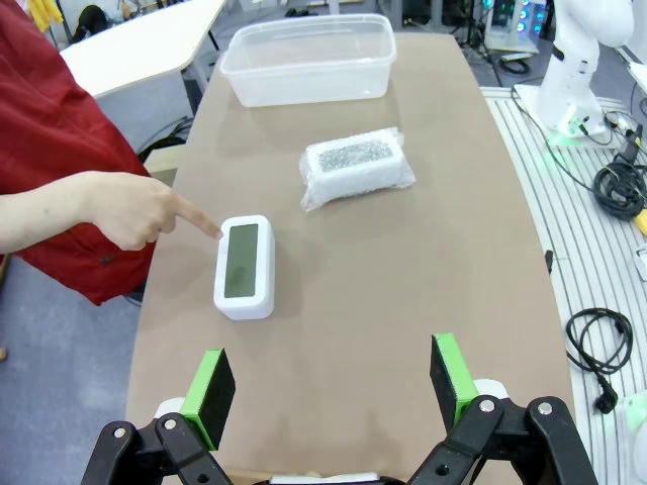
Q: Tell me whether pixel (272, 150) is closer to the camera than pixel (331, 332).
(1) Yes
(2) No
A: 2
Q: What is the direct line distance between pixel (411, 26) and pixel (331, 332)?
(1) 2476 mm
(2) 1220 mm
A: 1
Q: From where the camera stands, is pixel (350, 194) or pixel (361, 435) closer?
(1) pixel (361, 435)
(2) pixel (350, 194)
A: 1
